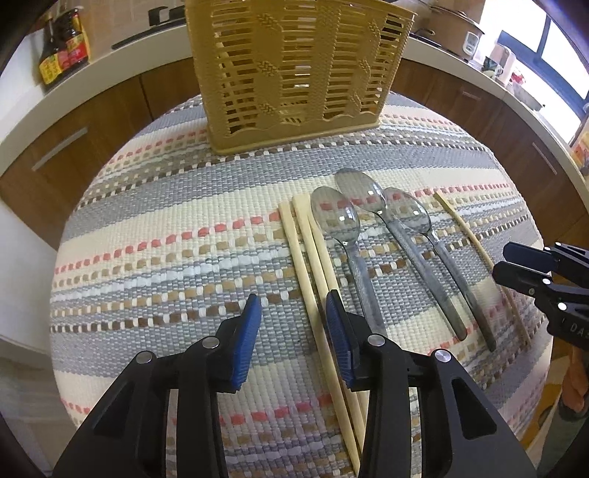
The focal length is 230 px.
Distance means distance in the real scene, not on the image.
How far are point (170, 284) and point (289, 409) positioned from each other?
108 millimetres

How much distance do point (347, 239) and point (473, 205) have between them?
160mm

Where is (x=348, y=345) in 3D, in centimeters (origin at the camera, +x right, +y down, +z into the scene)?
(2.0, 3.7, 7.5)

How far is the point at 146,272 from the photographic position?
0.135 meters

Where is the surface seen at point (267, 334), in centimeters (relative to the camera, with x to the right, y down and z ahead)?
(-1.5, 5.3, 12.4)

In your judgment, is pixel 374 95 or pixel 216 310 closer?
pixel 216 310

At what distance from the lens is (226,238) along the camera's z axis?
0.493 feet

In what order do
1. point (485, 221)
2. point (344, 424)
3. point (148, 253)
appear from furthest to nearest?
1. point (485, 221)
2. point (148, 253)
3. point (344, 424)

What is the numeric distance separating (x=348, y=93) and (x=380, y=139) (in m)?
0.065

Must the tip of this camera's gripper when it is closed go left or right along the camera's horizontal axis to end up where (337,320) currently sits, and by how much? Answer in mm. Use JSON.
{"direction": "right", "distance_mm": 19}

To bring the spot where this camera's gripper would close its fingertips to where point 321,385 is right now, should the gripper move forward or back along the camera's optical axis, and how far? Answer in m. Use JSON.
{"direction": "back", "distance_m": 0.018}

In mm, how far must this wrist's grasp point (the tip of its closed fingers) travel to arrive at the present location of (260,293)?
22

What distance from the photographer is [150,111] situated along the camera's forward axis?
0.243 m

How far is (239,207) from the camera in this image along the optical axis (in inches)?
6.38

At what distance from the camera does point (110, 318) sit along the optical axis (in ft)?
0.383

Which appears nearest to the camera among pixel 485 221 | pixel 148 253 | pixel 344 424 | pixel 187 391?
pixel 187 391

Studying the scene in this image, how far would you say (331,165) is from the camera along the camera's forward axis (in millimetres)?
187

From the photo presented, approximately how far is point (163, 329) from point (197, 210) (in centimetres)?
8.9

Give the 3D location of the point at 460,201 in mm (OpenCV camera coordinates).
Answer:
(170, -44, 183)

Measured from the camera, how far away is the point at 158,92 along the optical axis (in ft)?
0.732

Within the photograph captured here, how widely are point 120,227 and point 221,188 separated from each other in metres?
0.095

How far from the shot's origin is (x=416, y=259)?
0.151 m

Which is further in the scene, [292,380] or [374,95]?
[374,95]

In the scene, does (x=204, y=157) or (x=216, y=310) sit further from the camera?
(x=204, y=157)

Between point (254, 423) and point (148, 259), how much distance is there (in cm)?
13.1

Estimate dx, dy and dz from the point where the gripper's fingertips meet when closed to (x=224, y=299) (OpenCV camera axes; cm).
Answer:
(-4.3, 0.0, 0.1)

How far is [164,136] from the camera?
0.201 m
